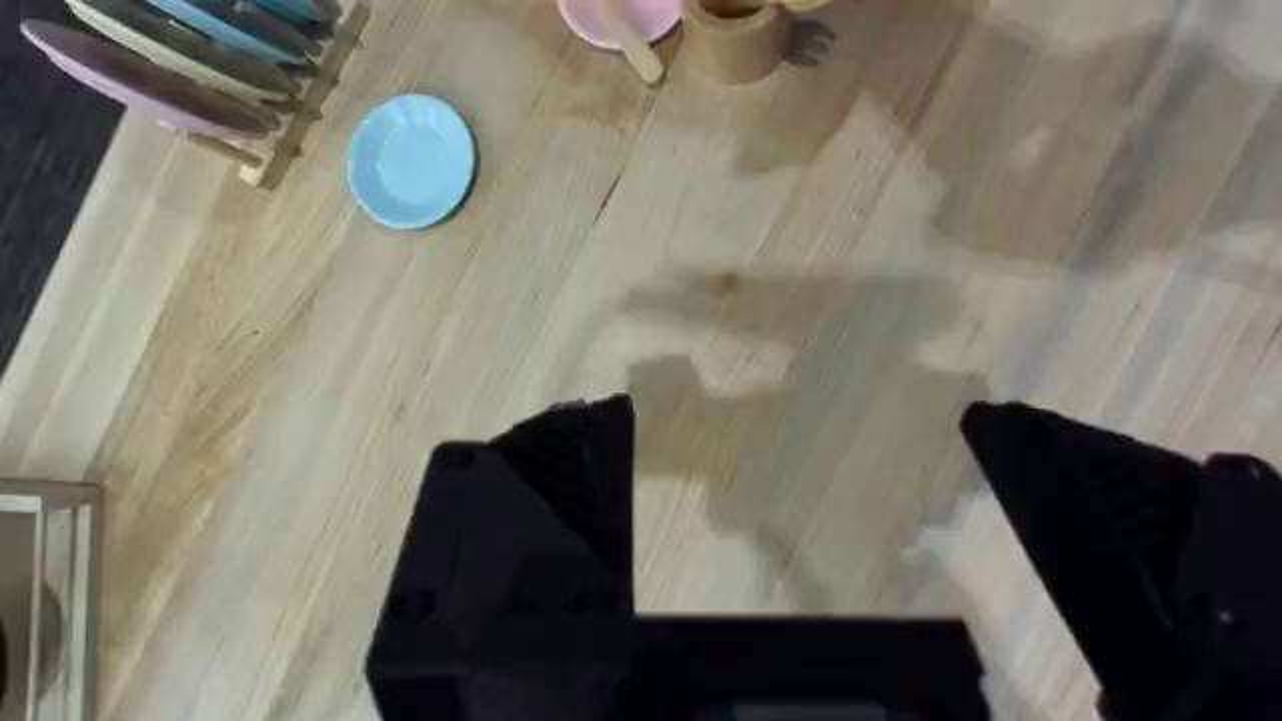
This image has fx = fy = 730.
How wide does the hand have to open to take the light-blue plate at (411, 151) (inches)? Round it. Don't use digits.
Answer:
Three inches
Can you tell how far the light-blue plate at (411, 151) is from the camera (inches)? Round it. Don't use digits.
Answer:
Seventeen inches
